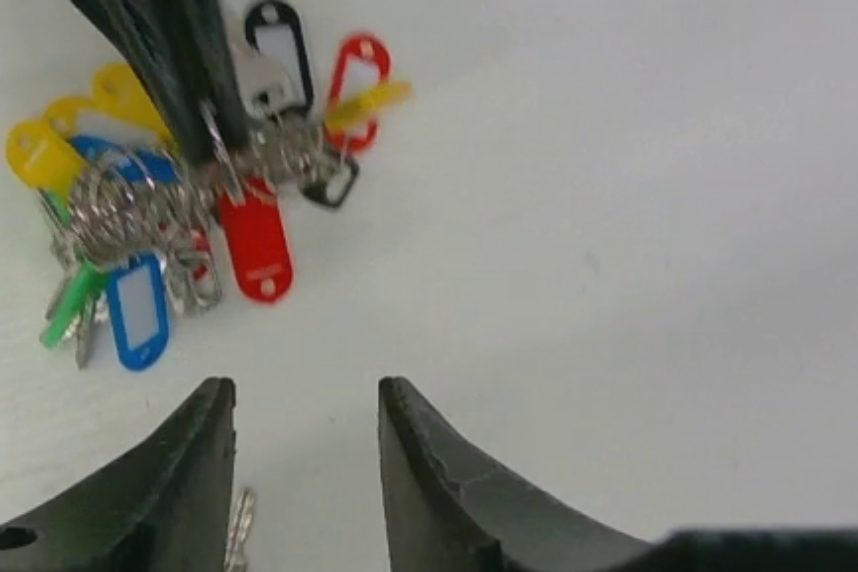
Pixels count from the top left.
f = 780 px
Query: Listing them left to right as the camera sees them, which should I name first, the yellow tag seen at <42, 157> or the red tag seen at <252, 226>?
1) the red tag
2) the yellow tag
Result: 2) the yellow tag
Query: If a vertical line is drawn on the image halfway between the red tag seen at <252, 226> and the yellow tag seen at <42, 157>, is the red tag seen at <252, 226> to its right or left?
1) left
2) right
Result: 2) right
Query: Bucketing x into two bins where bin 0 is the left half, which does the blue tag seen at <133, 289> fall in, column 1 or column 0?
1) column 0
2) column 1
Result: 1) column 0
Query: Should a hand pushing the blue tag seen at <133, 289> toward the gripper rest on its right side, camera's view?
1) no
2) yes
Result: 1) no
